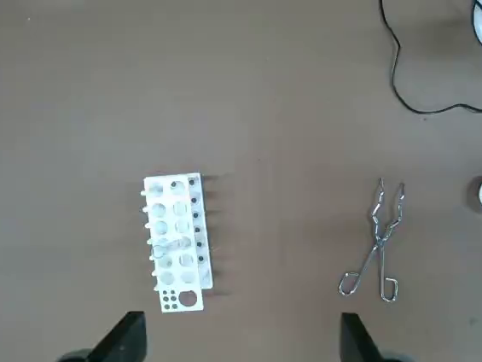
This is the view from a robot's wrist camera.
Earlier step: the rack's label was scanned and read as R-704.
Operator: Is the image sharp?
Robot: It is a little soft, but the main objects are still clear enough to make out.
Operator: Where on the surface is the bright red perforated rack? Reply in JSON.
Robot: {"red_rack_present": false, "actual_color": "white", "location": "left of centre, lower half"}
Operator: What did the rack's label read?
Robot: The rack's label read R-704.
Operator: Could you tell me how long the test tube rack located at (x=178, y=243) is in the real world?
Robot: 22.4cm
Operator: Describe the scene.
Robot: A plain brownish-grey surface is seen from above, with a white perforated plastic rack on the left and a metal scissor-like tool or tongs on the right. A dark cable curves in at the upper right, and white objects are cut off at the right edge. Two dark gripper fingers show at the bottom.
